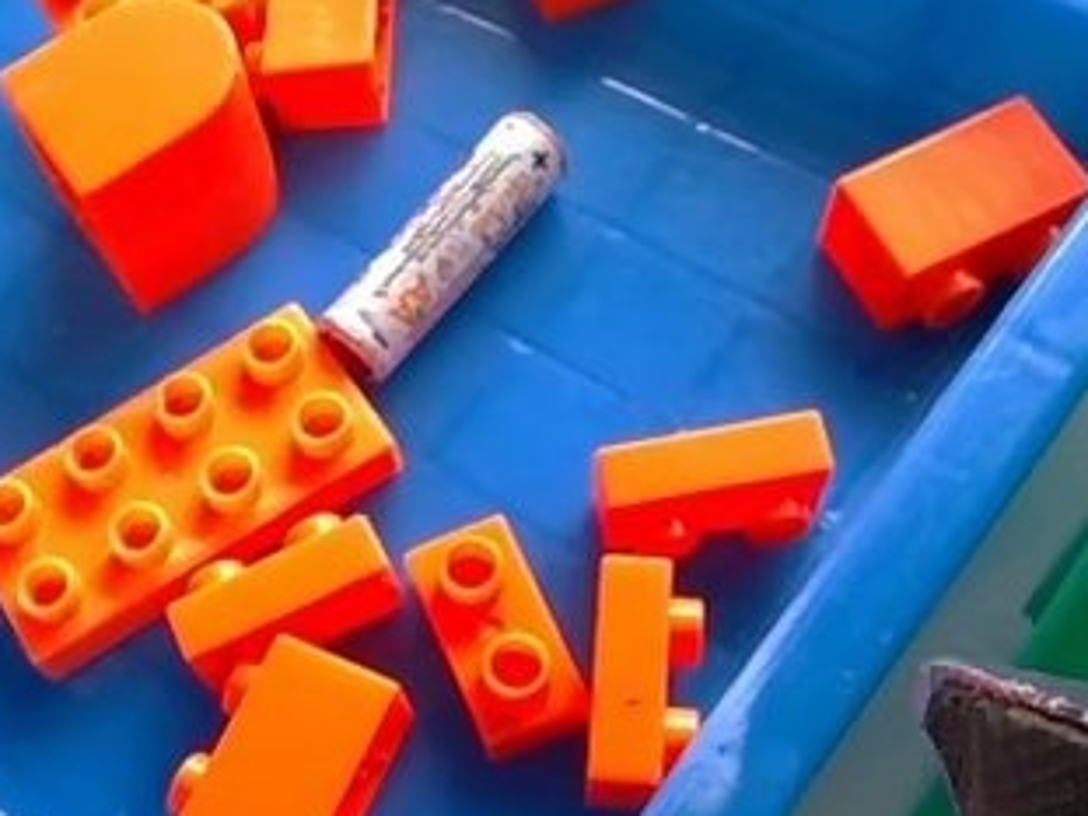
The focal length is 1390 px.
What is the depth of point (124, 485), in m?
0.199
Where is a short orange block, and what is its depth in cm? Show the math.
Pixel: (271, 803)
Opposite edges: (225, 732), (369, 804)
Apparent span = sqrt((369 - 225)^2 + (804 - 732)^2) = 161 px
Physical span: about 2.1 cm
Distance = focal length * physical span / apparent span = 1390 * 2.1 / 161 = 18.1 cm
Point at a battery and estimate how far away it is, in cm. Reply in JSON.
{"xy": [442, 250], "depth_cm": 20.8}
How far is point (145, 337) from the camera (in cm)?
22.2
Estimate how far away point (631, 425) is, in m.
0.204
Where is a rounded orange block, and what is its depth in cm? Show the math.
Pixel: (138, 117)
Opposite edges: (87, 21), (235, 255)
Apparent span = sqrt((235 - 87)^2 + (255 - 21)^2) = 277 px
Physical span: about 4.1 cm
Distance = focal length * physical span / apparent span = 1390 * 4.1 / 277 = 20.6 cm
